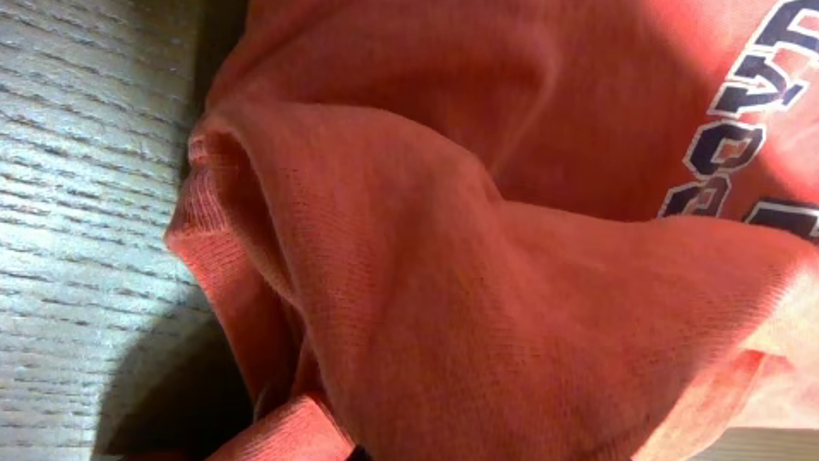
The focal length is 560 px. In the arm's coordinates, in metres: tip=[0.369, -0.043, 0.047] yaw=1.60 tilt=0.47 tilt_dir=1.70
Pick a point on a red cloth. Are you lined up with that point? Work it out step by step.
Red cloth: pixel (550, 59)
Where the gripper would land: (385, 241)
Error right in the picture ~ 0.042 m
Error up in the picture ~ 0.044 m
Picture right, in the arm's axes = (cos(yaw), sin(yaw)) = (cos(1.60), sin(1.60)) = (-0.029, 1.000)
Picture up, in the arm's axes = (-sin(yaw), cos(yaw)) = (-1.000, -0.029)
Move = error right * picture right + error up * picture up = 0.042 * (-0.029, 1.000) + 0.044 * (-1.000, -0.029) = (-0.045, 0.041) m
New position = tip + move = (0.369, -0.043) + (-0.045, 0.041) = (0.324, -0.002) m
Distance to move = sqrt((-0.045)**2 + 0.041**2) = 0.061 m
Lined up (within 0.02 m)? 0.061 >= 0.02, so no
